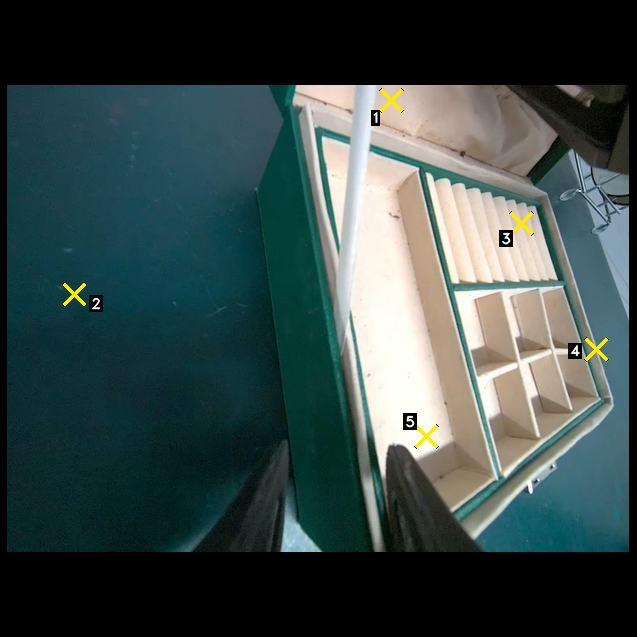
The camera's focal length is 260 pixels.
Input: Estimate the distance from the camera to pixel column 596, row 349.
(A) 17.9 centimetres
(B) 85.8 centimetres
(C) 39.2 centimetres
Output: A
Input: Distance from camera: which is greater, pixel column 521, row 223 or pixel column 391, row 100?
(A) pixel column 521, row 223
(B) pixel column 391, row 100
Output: A
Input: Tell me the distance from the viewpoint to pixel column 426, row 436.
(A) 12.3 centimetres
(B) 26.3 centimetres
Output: A
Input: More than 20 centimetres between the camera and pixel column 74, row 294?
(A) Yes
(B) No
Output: B
